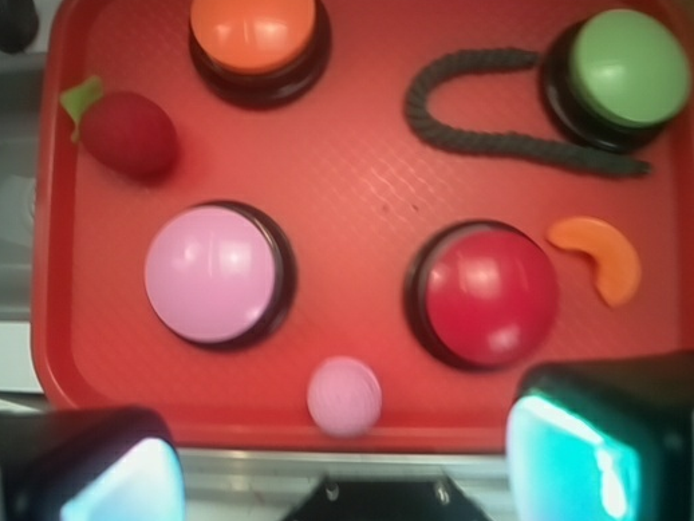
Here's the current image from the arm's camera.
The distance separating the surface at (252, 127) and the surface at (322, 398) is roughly 16.2 centimetres.
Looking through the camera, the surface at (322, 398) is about 22.6 centimetres away.
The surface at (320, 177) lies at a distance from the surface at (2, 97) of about 23.0 centimetres.
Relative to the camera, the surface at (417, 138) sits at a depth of 26.6 centimetres.
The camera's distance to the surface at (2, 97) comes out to 28.5 centimetres.
